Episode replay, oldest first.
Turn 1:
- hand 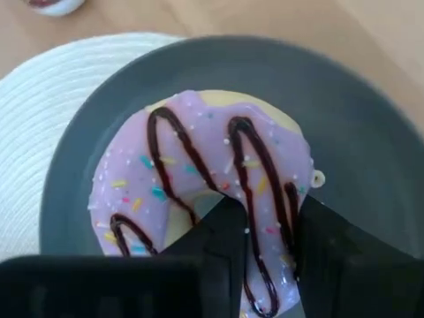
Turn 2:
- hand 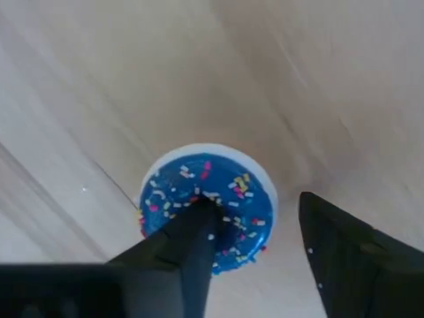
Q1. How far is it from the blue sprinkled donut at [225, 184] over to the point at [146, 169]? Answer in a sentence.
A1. The segment joining the blue sprinkled donut at [225, 184] and the point at [146, 169] has a length of 3.5 cm.

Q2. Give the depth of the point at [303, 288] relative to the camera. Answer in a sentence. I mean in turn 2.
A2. The point at [303, 288] sits 11.7 cm from the camera.

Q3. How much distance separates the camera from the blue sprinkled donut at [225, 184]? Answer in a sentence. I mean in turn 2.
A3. Measured from the camera, the blue sprinkled donut at [225, 184] is 8.3 cm away.

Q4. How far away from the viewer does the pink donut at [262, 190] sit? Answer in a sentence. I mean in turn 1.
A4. The pink donut at [262, 190] lies at roughly 8.4 cm from the camera.

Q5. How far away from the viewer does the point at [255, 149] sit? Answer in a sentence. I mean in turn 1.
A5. The point at [255, 149] appears at a camera distance of 8.3 cm.

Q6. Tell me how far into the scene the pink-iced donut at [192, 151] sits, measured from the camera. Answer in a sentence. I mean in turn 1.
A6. The camera's distance to the pink-iced donut at [192, 151] comes out to 8.7 cm.

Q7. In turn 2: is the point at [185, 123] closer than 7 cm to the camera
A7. No

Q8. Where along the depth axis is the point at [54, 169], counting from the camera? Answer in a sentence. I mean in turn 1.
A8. Looking through the camera, the point at [54, 169] is about 16.5 cm away.

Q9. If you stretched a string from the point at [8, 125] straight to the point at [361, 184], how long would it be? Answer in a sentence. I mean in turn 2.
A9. Going straight from the point at [8, 125] to the point at [361, 184] covers 12.7 cm.

